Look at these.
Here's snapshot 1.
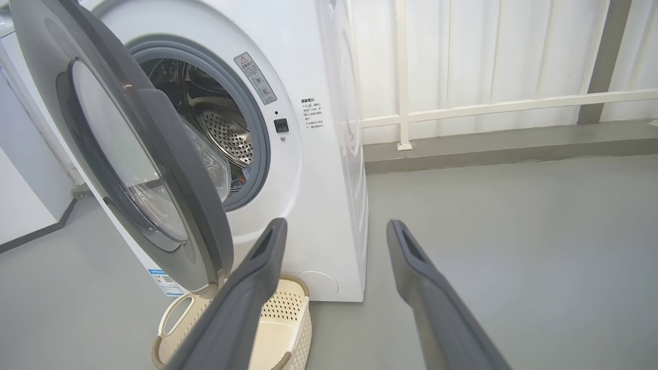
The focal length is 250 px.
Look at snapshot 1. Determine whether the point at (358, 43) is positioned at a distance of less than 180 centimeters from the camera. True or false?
true
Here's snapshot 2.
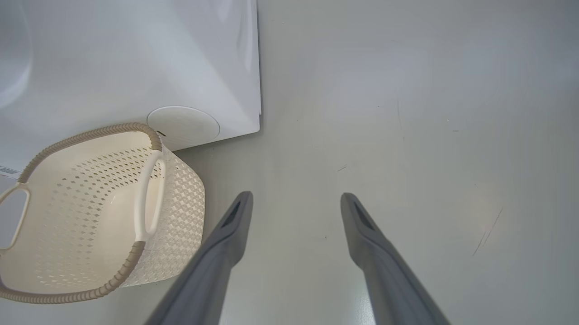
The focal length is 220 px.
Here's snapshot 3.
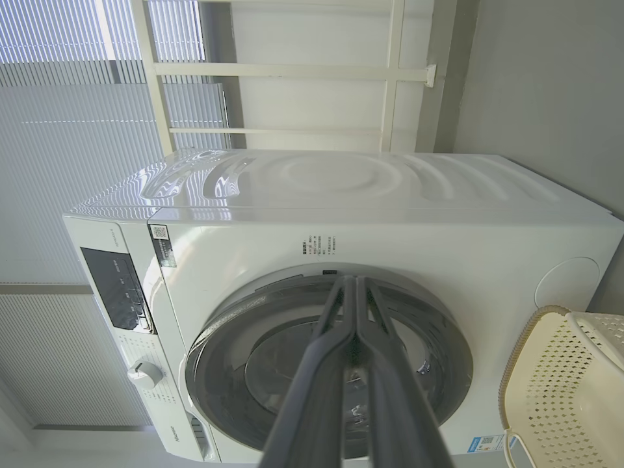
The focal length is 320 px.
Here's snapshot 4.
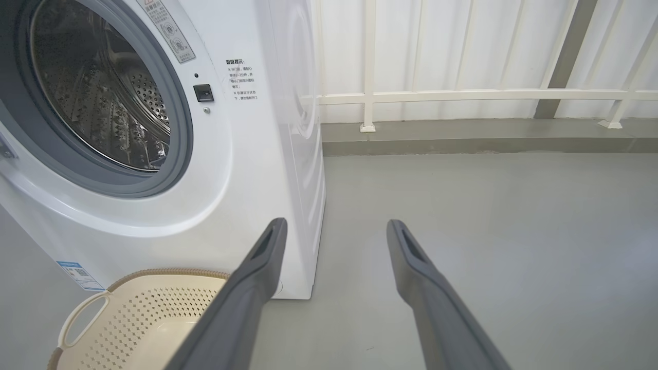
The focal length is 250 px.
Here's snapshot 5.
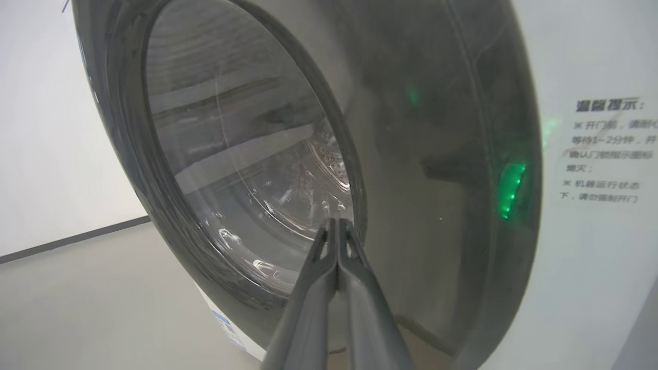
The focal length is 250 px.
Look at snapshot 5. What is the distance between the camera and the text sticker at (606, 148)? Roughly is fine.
around 9 centimeters
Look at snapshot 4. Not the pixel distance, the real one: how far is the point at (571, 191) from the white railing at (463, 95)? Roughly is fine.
around 53 centimeters
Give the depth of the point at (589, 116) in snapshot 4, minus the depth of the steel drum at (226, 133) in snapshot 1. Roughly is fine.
33 centimeters
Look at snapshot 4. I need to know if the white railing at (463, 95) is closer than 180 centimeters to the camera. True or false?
true
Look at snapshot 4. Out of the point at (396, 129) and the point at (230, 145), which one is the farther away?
the point at (396, 129)
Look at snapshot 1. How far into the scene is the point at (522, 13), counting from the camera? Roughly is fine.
around 92 centimeters
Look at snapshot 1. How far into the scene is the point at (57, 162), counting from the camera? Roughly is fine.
around 139 centimeters
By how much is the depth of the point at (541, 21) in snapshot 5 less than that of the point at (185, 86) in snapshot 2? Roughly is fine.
18 centimeters
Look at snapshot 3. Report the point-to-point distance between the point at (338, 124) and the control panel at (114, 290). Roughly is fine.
around 91 centimeters
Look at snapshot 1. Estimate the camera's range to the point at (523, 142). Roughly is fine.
around 110 centimeters
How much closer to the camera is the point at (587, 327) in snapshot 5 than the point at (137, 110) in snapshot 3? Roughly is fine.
107 centimeters
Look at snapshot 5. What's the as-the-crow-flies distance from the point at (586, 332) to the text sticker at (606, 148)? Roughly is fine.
around 10 centimeters
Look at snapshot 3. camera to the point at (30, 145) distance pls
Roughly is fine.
around 126 centimeters
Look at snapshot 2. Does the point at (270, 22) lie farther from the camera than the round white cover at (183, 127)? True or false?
true
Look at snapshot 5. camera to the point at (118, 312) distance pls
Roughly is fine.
around 73 centimeters
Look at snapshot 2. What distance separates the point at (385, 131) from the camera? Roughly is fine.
around 33 centimeters
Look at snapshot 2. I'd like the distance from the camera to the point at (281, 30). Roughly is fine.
around 50 centimeters
